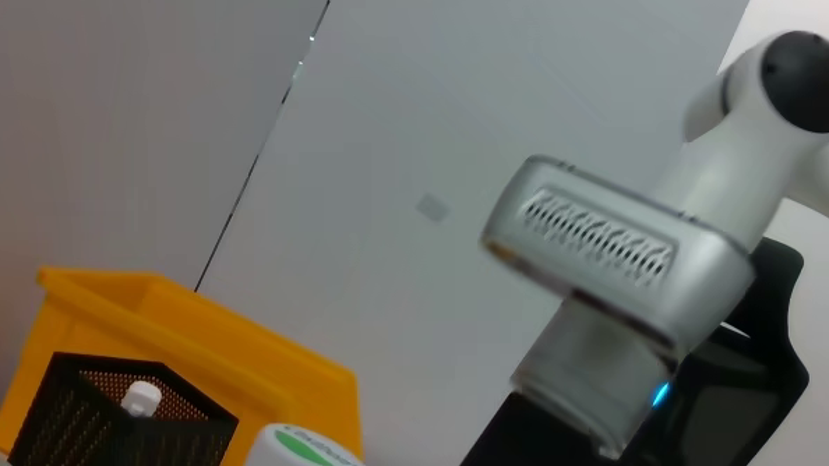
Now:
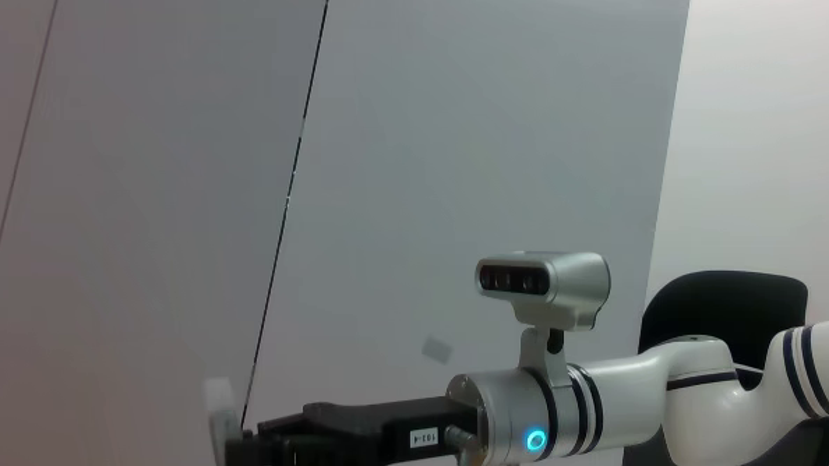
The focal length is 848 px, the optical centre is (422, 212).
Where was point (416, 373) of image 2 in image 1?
[406, 225]
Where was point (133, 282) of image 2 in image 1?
[146, 46]
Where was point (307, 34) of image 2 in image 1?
out of view
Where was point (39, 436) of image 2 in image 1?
[20, 168]
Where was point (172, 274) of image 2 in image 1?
[187, 52]
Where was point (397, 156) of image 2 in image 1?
[442, 3]
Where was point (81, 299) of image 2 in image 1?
[90, 43]
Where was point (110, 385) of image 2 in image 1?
[102, 144]
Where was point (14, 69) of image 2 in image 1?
out of view
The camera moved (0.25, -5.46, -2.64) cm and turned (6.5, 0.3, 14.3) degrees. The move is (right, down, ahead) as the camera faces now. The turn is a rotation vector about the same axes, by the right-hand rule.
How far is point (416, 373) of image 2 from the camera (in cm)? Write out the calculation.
In image 1: (406, 225)
Lens distortion: small
Corrected for the turn = (406, 225) rotated by (-6.5, -0.3, -14.3) degrees = (417, 325)
Shift in y = 325 - 373 = -48 px
Pixels from centre = 325 - 212 = 113 px
Depth = (focal length · move down - pixels from centre · move ahead) / shift = (848 · (-5.46) - 113 · (-2.64)) / (-48) = (-4630.08 - (-298.32)) / (-48) = -4331.76 / (-48) = 90.2 cm
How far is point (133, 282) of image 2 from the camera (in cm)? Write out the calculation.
In image 1: (146, 46)
Lens distortion: small
Corrected for the turn = (146, 46) rotated by (-6.5, -0.3, -14.3) degrees = (124, 216)
Shift in y = 216 - 282 = -66 px
Pixels from centre = 216 - 212 = 4 px
Depth = (focal length · move down - pixels from centre · move ahead) / shift = (848 · (-5.46) - 4 · (-2.64)) / (-66) = (-4630.08 - (-10.56)) / (-66) = -4619.52 / (-66) = 70.0 cm
